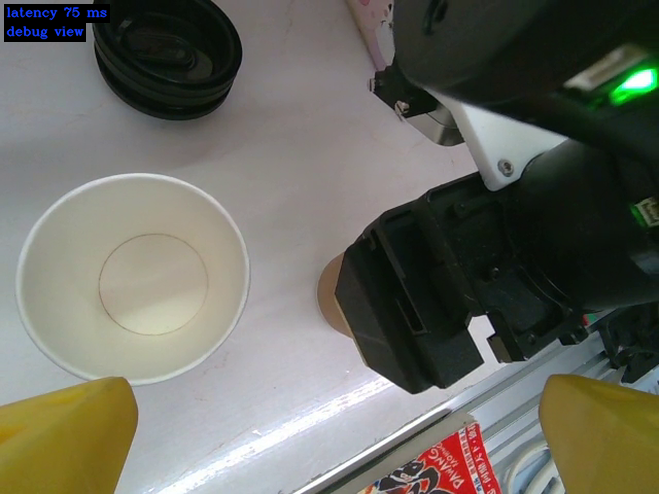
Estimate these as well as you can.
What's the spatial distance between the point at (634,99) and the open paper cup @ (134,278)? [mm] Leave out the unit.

251

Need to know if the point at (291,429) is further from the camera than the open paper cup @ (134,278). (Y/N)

Y

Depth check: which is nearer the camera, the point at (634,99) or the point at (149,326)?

point at (634,99)

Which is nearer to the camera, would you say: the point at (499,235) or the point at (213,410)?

point at (499,235)

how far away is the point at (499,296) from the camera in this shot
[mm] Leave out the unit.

127

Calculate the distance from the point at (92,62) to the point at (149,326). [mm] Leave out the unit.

191

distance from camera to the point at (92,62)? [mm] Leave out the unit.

281

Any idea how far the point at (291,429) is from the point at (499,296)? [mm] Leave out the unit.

218

